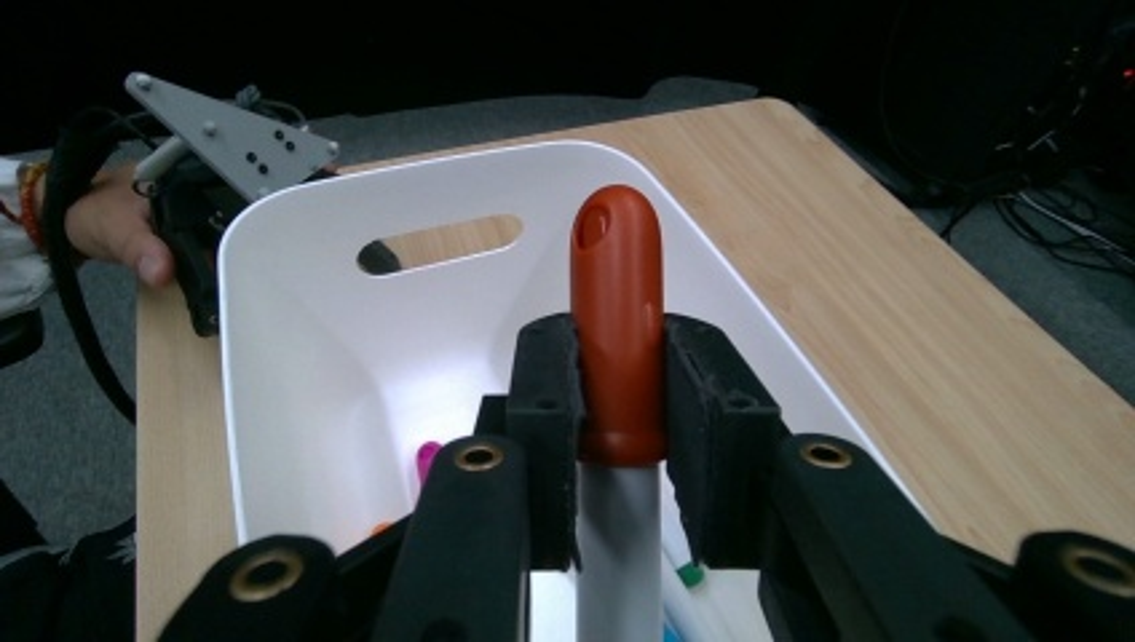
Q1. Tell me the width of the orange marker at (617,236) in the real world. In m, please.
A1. 0.015 m

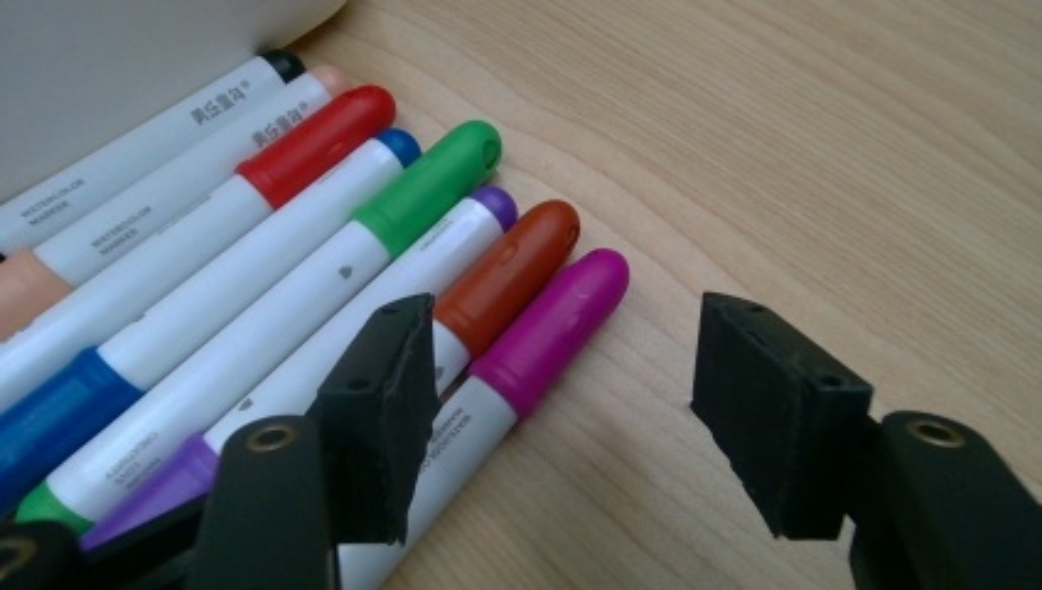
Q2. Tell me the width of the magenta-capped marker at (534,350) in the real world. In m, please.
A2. 0.015 m

